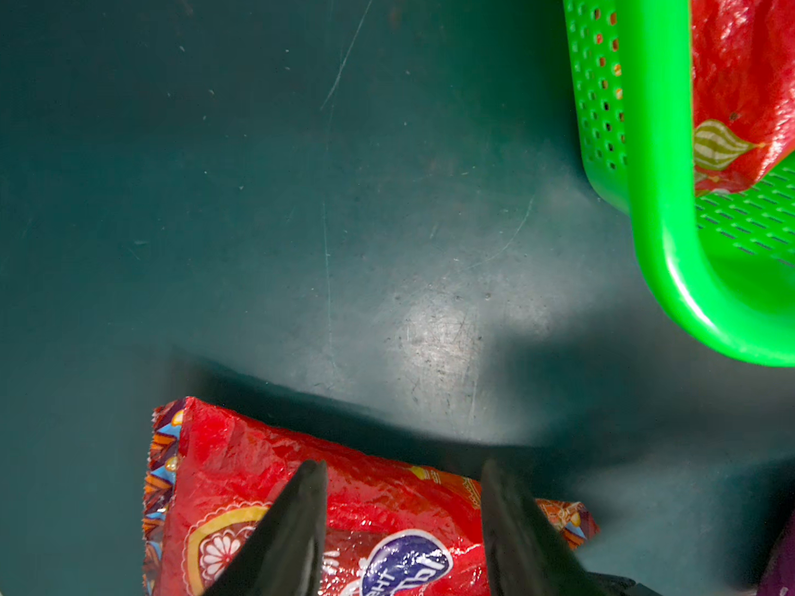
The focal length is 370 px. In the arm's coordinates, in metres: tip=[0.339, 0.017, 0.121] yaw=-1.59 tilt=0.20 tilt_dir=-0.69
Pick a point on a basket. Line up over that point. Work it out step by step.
Basket: pixel (790, 269)
Going straight down, the gripper lands at: (381, 312)
Offset right in the picture ≈ 0.146 m
Offset up in the picture ≈ 0.038 m
Picture right, in the arm's axes = (cos(yaw), sin(yaw)) = (cos(-1.59), sin(-1.59)) = (-0.019, -1.000)
Picture up, in the arm's axes = (-sin(yaw), cos(yaw)) = (1.000, -0.019)
Move = offset right * picture right + offset up * picture up = 0.146 * (-0.019, -1.000) + 0.038 * (1.000, -0.019) = (0.035, -0.147) m
New position = tip + move = (0.339, 0.017) + (0.035, -0.147) = (0.374, -0.130) m
Length of the move = sqrt(0.035^2 + (-0.147)^2) = 0.151 m
Lined up before moving (within 0.02 m)? 0.151 >= 0.02, so no
